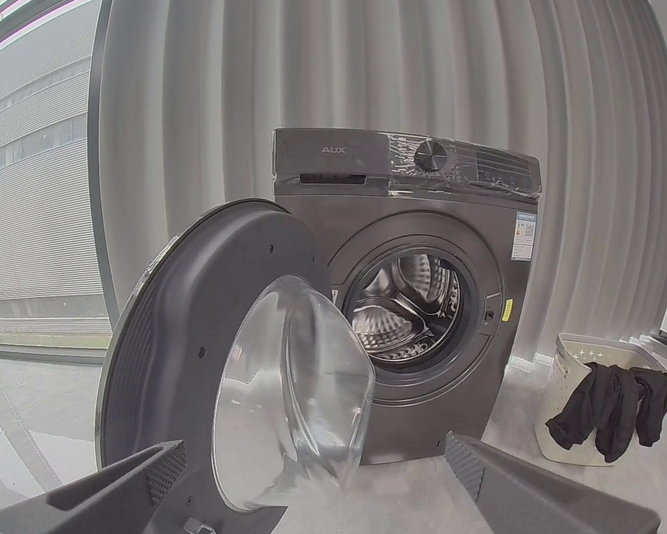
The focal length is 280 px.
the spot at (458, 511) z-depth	0.512 metres
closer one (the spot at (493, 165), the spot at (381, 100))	the spot at (493, 165)
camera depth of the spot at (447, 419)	0.660 metres
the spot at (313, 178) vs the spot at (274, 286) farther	the spot at (313, 178)
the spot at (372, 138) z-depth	0.506 metres
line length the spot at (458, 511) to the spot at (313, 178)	0.857 metres
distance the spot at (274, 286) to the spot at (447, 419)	0.663 metres
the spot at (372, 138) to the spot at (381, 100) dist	0.584 metres
